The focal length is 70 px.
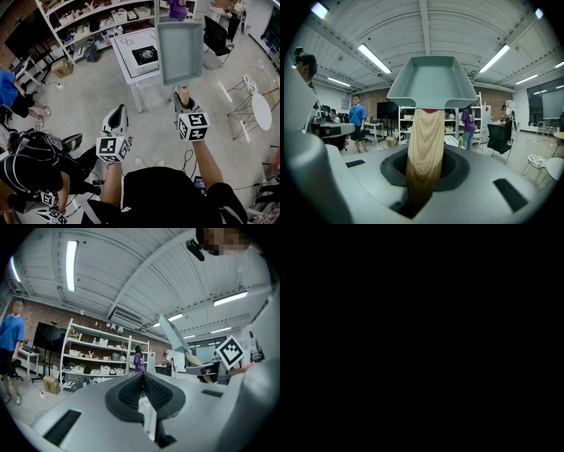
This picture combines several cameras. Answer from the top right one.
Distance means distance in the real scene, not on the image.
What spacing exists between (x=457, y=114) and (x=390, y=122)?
260.8cm

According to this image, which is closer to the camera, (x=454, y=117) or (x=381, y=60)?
(x=381, y=60)

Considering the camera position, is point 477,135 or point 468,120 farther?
point 477,135

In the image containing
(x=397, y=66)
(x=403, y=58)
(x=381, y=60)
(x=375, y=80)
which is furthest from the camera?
(x=375, y=80)

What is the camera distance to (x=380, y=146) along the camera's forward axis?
201.1cm

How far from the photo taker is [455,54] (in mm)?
1457

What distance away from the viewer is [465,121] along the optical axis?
5.120 feet

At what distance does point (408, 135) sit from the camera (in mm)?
2747

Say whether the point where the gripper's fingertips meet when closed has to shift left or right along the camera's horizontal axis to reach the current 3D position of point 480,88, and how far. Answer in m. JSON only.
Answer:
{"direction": "right", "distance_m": 2.681}

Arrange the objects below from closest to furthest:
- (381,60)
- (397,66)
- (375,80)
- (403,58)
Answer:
(381,60) < (403,58) < (397,66) < (375,80)

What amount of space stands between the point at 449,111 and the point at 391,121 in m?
2.464

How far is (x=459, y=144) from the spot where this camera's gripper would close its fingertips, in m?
0.767

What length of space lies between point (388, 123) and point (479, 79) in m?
4.864

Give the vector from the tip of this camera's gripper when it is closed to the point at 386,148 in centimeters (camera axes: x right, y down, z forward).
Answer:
(-137.7, 130.9, 186.5)

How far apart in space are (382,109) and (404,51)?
238.1 centimetres

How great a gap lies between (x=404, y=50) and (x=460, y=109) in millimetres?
2866

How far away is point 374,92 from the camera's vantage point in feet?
10.526

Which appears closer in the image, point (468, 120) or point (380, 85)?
point (468, 120)

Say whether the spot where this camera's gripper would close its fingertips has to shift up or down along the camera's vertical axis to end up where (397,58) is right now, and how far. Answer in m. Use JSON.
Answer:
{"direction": "up", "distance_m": 1.660}

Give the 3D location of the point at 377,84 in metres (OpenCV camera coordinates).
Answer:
(-2.770, -1.503, 3.183)

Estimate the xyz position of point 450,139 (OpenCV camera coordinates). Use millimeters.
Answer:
(431, 499, 1012)

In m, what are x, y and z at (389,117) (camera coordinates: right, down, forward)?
(-1.472, 0.286, 2.525)

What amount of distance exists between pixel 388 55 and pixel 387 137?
267.4 centimetres

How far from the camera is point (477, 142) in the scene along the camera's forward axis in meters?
1.943

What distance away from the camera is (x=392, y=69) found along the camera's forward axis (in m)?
2.065

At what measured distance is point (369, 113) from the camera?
3206mm

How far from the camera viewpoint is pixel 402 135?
2.663 m
